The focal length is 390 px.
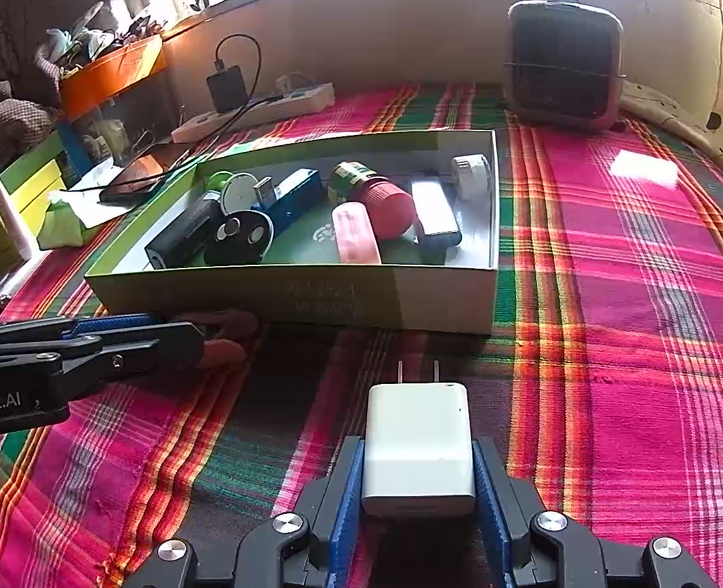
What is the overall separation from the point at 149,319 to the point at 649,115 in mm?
527

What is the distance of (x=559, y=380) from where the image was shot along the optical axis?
5.24 inches

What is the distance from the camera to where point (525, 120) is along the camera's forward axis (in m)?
0.349

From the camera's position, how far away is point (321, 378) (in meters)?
0.159

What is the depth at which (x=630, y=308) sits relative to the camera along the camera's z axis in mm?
151

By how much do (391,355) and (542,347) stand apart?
0.207ft

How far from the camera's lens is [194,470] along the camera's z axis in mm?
137

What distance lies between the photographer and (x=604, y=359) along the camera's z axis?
0.442 ft

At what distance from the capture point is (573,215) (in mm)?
212

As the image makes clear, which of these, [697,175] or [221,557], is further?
[697,175]

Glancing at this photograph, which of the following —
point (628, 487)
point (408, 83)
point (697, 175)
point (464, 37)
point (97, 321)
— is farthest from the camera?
point (408, 83)

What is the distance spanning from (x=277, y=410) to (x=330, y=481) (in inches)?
2.58

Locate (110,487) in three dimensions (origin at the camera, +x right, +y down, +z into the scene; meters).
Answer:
(-0.120, 0.082, 0.136)

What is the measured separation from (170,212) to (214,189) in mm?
48

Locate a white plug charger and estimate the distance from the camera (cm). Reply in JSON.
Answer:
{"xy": [419, 445], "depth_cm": 10.6}

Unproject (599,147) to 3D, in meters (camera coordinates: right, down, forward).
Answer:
(0.208, -0.142, 0.289)

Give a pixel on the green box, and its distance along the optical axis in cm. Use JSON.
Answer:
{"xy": [322, 298], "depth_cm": 16.6}

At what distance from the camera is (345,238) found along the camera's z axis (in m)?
0.186

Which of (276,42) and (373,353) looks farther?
(276,42)
